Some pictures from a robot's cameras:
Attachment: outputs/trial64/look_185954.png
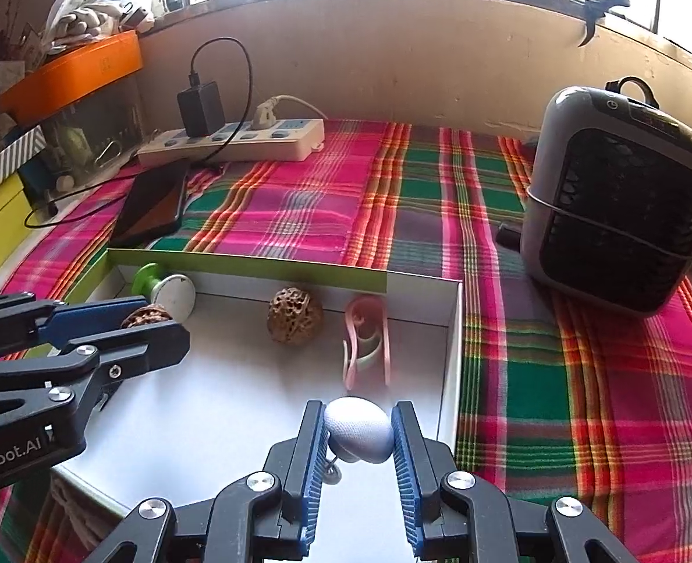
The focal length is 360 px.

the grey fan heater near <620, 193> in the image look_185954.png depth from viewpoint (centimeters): 14.5
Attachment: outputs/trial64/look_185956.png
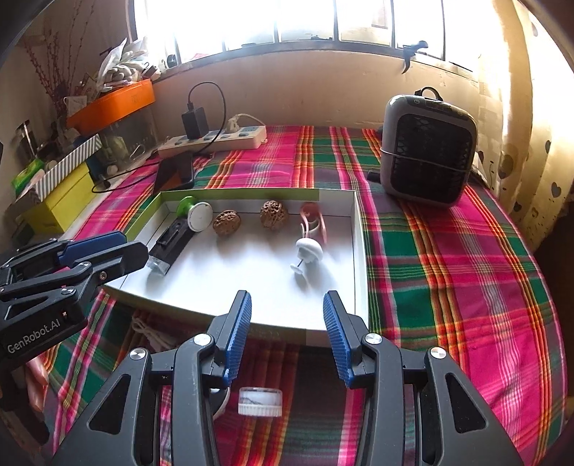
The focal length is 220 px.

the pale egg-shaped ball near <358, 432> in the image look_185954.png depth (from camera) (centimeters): 10.1
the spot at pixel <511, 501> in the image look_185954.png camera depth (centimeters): 6.7
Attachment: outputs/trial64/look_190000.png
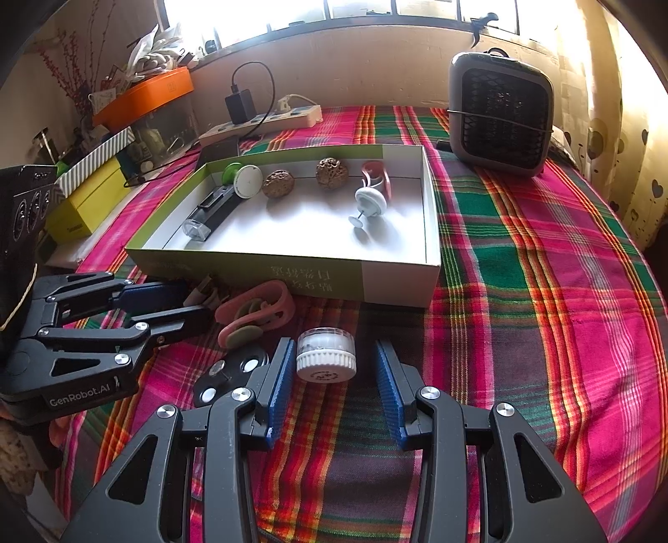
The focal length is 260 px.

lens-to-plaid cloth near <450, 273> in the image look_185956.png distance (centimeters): 17.4
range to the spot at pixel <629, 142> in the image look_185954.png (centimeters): 12.8
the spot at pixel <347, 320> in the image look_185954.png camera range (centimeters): 17.8
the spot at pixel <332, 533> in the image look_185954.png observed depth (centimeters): 11.9
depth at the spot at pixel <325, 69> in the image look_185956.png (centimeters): 41.7
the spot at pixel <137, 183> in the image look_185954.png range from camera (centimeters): 36.0
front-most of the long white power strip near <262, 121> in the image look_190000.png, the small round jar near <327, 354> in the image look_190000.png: small round jar
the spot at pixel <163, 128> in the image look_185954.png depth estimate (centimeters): 54.5
